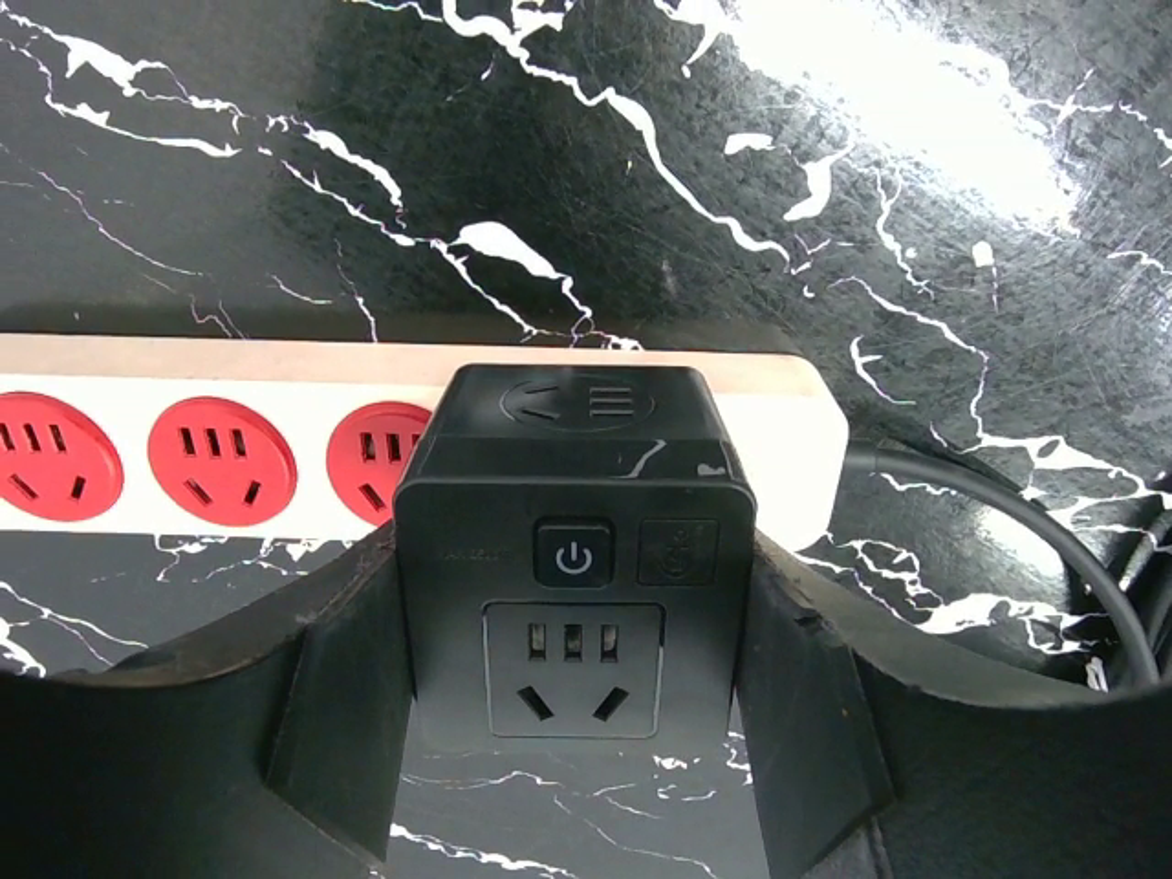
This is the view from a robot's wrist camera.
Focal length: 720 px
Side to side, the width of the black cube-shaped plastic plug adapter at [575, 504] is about 6 centimetres.
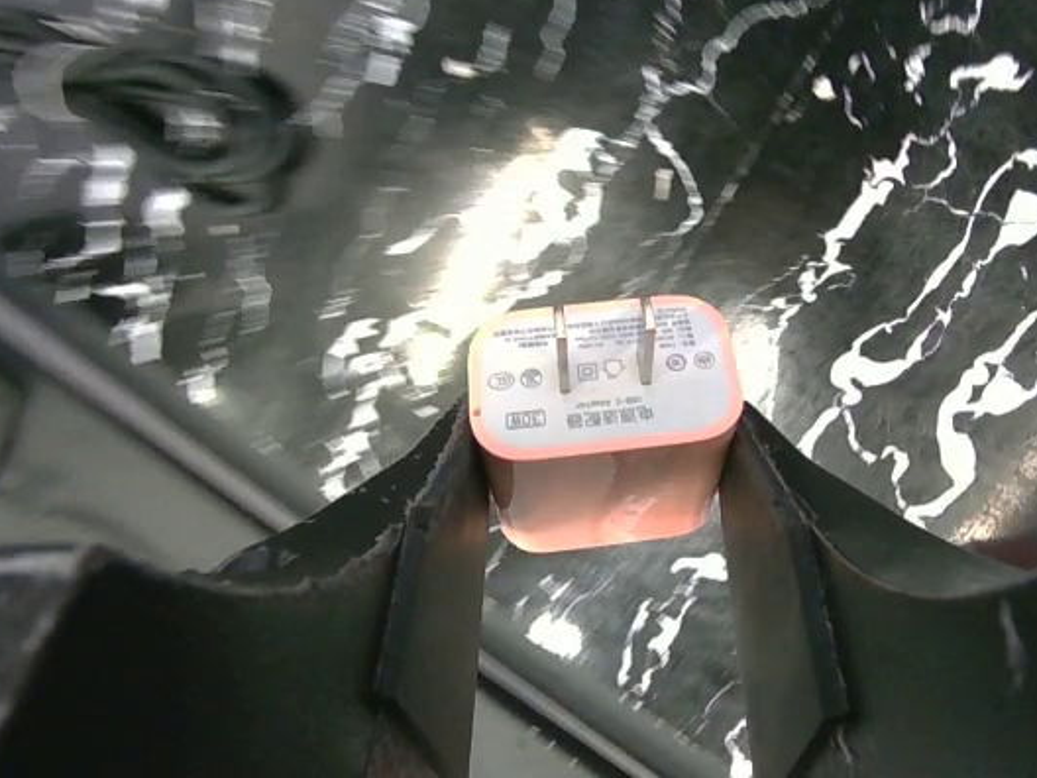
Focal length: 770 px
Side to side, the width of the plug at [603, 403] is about 4 centimetres.
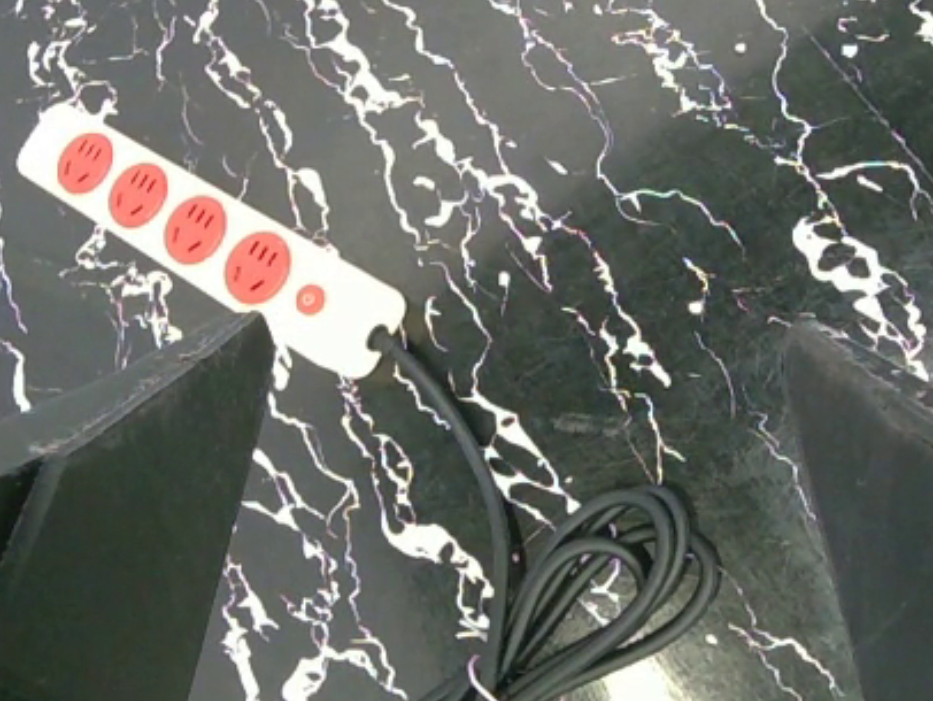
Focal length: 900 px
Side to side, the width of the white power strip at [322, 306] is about 4 centimetres.
